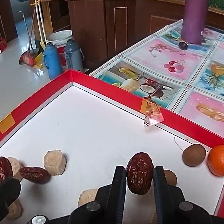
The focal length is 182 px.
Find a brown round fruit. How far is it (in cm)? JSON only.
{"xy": [194, 154], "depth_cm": 18.4}
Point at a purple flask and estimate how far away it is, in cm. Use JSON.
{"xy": [195, 3], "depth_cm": 36.4}
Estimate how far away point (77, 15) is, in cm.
131.6
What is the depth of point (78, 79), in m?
0.26
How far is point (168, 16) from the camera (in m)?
1.15
